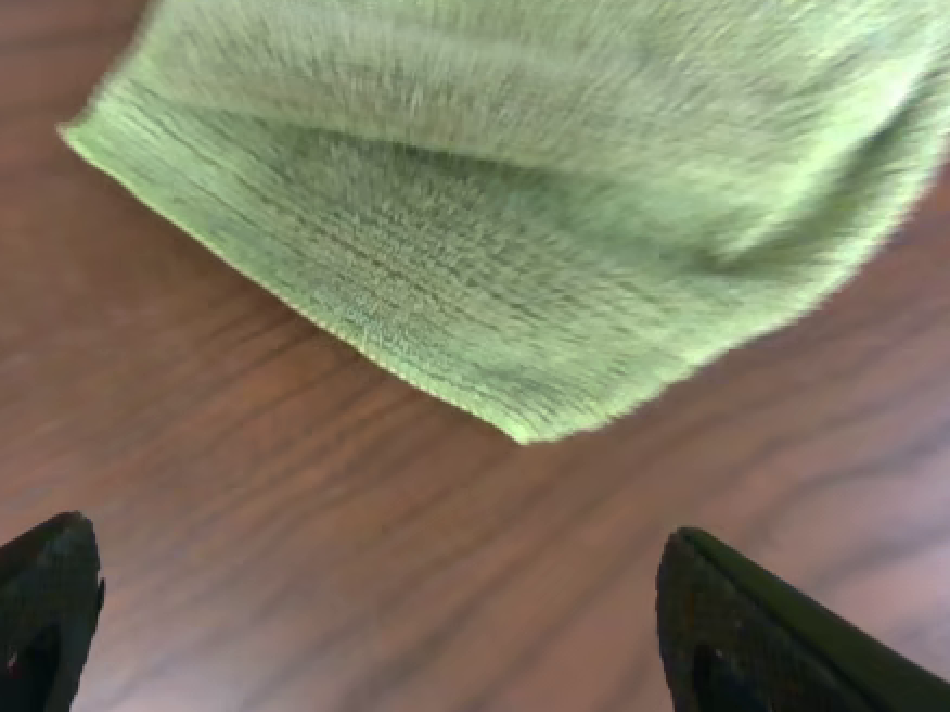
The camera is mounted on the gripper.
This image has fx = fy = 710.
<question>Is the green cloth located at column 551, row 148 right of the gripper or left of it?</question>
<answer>Right</answer>
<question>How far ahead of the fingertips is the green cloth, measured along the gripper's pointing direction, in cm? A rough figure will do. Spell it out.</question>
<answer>Ten centimetres</answer>
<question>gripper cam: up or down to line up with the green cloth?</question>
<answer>Up</answer>
